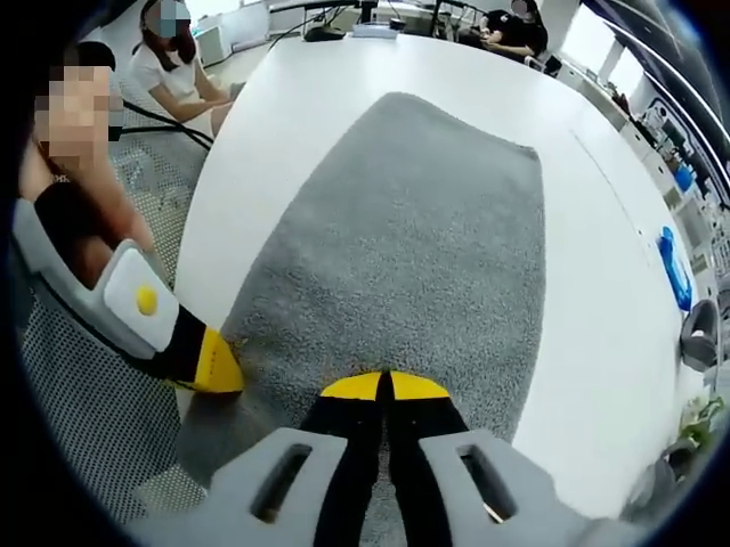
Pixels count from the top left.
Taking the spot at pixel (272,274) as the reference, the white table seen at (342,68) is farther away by 0.14 metres.
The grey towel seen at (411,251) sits 0.15 metres from the camera.
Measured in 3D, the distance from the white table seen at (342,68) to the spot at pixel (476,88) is 0.21 metres.
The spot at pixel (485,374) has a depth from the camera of 0.12 metres.
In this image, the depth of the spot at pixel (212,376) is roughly 0.08 metres.
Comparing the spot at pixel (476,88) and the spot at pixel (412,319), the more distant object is the spot at pixel (476,88).
